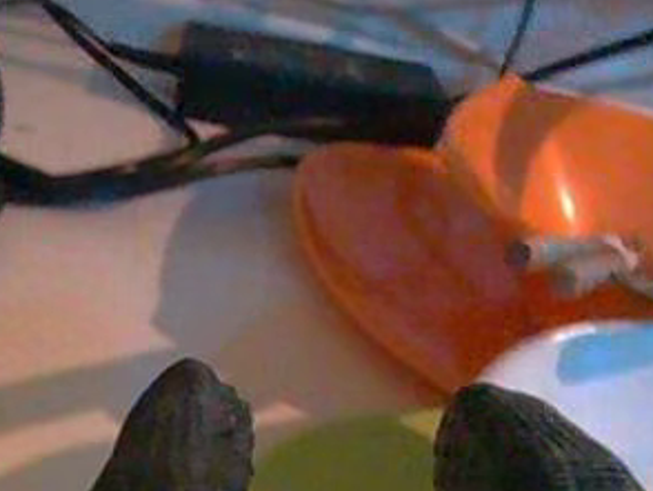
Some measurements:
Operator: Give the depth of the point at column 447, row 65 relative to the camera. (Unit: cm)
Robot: 47.7 cm.
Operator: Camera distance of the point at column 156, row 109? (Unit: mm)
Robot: 407 mm.
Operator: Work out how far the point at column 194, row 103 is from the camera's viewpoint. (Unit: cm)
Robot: 40.5 cm.
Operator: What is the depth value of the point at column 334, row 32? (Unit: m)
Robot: 0.472 m.
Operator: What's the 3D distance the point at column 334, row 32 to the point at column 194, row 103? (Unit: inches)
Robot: 4.0 in.
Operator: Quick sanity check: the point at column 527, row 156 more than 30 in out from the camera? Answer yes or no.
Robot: No.
